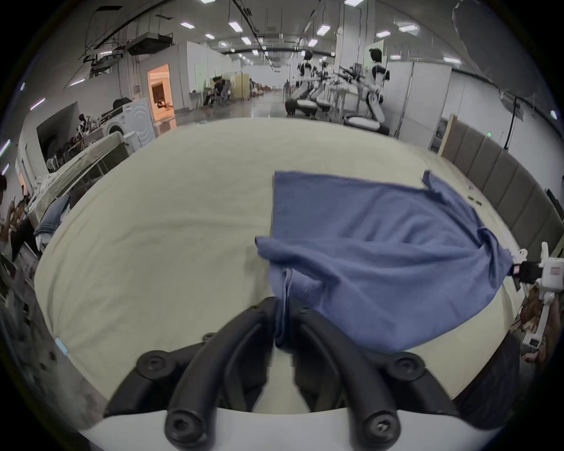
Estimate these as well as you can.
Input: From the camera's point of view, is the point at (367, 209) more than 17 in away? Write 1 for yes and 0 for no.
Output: 0
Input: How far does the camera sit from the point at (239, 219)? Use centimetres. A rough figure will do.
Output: around 25 cm
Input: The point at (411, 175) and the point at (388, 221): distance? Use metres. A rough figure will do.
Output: around 0.35 m
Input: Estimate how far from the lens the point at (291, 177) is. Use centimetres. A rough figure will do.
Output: around 33 cm
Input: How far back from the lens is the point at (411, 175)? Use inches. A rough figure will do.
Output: around 17 in
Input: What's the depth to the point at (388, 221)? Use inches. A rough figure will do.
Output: around 10 in
